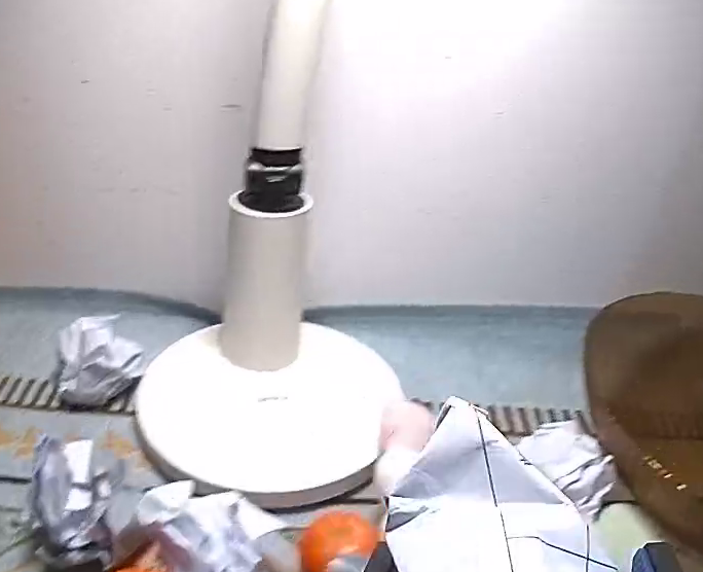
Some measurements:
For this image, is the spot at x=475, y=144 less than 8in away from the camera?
No.

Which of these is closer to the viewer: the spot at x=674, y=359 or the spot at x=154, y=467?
The spot at x=154, y=467.

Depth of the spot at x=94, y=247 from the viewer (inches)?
Approx. 17.0in.

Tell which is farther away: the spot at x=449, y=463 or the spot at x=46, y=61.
The spot at x=46, y=61.

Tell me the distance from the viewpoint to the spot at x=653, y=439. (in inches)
Approx. 14.8in.

